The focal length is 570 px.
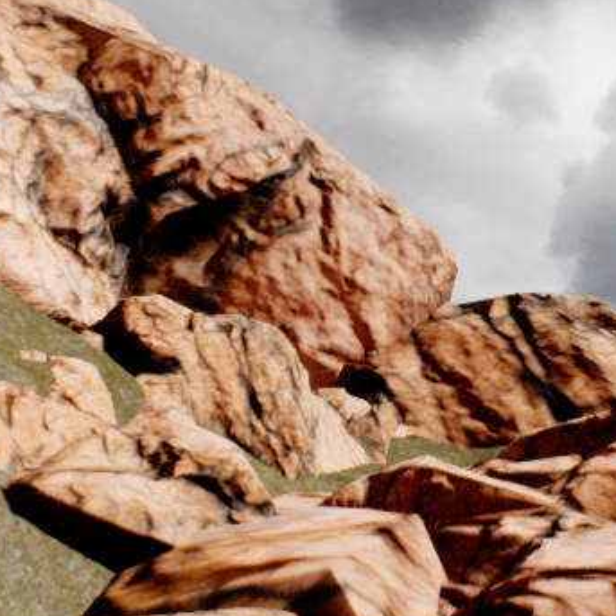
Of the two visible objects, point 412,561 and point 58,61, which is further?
point 58,61

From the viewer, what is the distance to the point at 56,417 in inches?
554

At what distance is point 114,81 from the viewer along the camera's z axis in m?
30.2

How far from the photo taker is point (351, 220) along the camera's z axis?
37.5 m

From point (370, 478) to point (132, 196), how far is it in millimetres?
19852

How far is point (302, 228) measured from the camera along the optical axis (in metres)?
35.9

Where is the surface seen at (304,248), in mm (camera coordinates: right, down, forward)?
(-104, -3808, 35809)

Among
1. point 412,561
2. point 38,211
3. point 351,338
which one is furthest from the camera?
point 351,338

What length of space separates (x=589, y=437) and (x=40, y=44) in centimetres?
3237

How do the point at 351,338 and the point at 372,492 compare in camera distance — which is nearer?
the point at 372,492

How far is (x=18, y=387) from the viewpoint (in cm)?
1529

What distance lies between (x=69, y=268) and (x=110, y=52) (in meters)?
12.5

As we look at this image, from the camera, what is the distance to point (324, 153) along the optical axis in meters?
37.8

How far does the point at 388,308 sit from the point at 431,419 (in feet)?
27.4

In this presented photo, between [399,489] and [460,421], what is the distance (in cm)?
1808

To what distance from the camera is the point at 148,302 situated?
22355 mm

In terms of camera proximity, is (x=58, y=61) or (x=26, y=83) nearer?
(x=26, y=83)

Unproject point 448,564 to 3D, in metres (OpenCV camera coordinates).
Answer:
(2.94, 5.20, 12.29)

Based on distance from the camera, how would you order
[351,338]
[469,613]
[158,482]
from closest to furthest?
1. [469,613]
2. [158,482]
3. [351,338]

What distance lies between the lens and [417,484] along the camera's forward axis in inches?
584

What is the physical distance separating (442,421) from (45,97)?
26145 mm

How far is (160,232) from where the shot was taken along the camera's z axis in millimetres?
32683

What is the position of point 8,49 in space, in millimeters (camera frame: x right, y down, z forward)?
(-13890, -12220, 27531)
